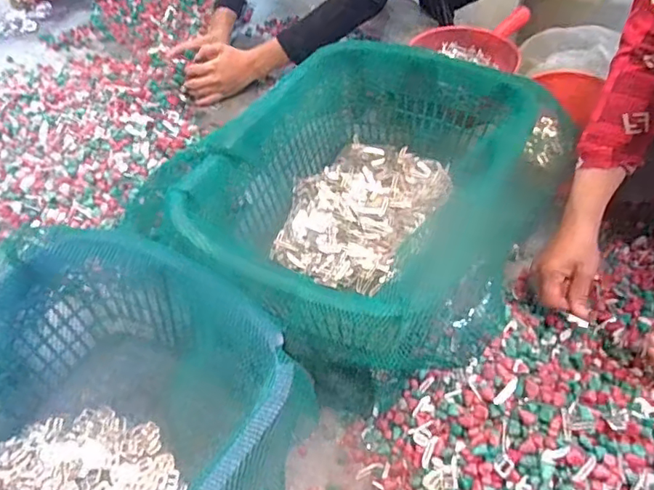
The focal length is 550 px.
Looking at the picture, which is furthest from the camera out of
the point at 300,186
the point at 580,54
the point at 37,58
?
the point at 37,58

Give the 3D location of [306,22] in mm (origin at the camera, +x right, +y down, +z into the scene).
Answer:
(-37, -402, 991)

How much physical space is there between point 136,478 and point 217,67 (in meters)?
0.705

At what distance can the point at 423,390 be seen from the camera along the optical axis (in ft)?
2.078

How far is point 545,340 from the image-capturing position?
65.9cm

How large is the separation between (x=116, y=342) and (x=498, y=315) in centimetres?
48.3

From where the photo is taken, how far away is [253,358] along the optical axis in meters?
0.591

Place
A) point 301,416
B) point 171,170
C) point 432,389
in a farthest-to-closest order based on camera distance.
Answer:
point 171,170 > point 432,389 > point 301,416

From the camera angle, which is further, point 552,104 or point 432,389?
point 552,104

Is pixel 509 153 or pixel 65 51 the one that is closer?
pixel 509 153

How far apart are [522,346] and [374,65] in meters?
0.477

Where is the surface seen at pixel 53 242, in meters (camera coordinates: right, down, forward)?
(-0.301, -0.002, 0.610)

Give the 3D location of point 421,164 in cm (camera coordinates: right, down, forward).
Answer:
(14.9, -12.6, 85.5)

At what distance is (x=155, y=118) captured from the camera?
0.932 m

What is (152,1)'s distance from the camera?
1239 mm

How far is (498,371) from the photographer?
24.34 inches

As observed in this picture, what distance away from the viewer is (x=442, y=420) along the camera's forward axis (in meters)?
0.601

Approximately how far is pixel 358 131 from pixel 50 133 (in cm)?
49.9

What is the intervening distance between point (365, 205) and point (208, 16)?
0.678m

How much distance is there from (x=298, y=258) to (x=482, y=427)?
1.076ft

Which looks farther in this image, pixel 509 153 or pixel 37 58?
pixel 37 58

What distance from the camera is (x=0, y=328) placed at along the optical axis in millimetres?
597

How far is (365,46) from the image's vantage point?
83.8 cm
